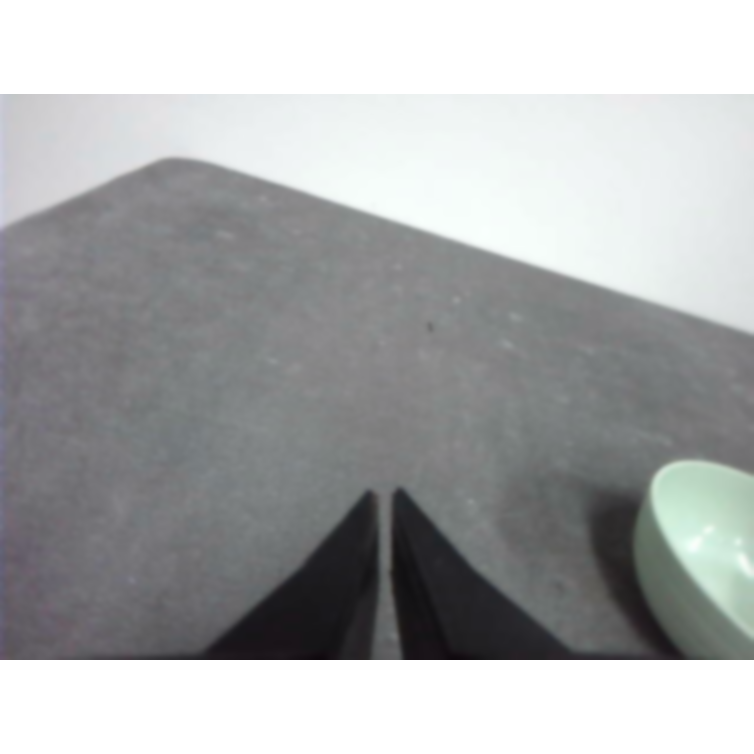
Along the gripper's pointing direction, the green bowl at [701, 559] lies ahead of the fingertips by 0.14 meters.
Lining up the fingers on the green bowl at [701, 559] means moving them 0.18 meters to the right and 0.13 meters down.
